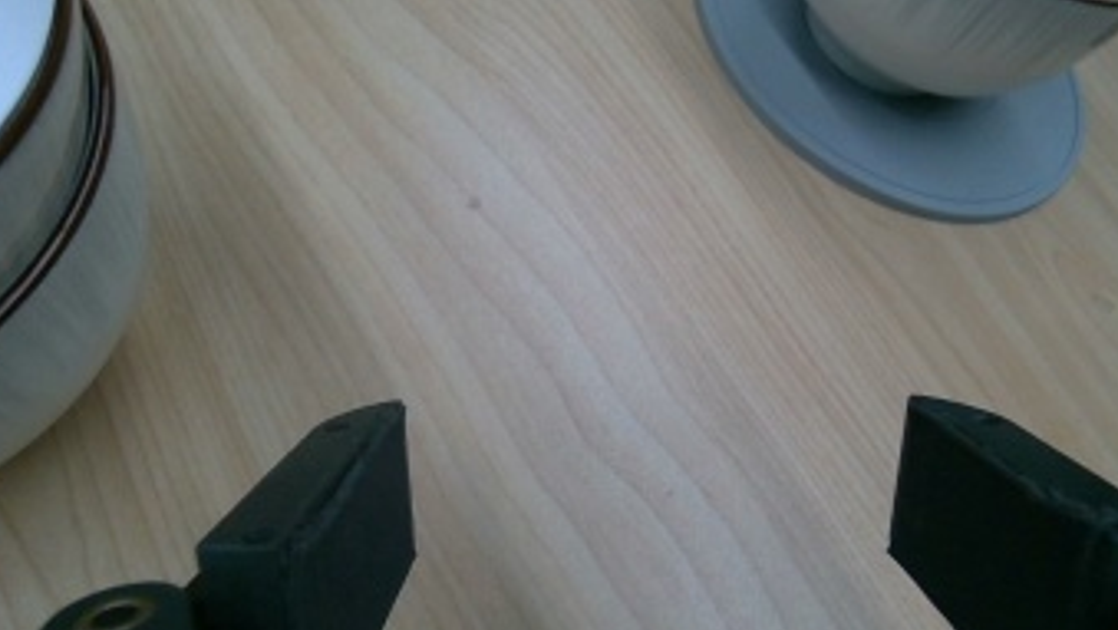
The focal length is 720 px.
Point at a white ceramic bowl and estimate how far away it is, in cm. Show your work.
Location: (958, 47)
Opposite edges: (819, 46), (1099, 46)
Apparent span = 1099 - 819 = 280 px
Real span ≈ 7.9 cm
Distance from the camera = focal length · real span / apparent span = 720 · 7.9 / 280 = 20.3 cm
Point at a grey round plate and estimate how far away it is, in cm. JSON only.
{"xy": [964, 159], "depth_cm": 24.4}
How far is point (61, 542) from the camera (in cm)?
14.0
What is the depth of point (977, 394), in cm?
21.5
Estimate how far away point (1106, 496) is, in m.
0.070
